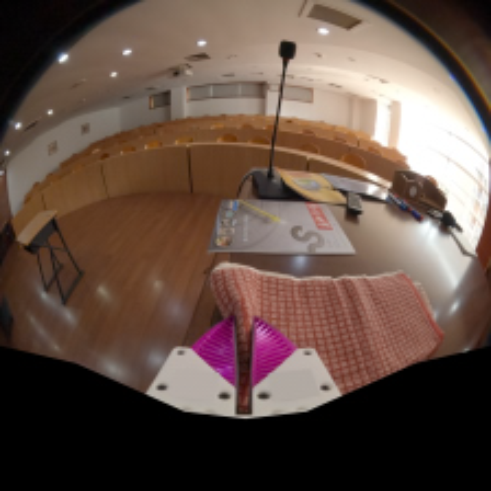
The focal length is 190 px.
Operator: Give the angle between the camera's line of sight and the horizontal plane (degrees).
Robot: 39
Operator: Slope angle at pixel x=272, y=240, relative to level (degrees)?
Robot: 1
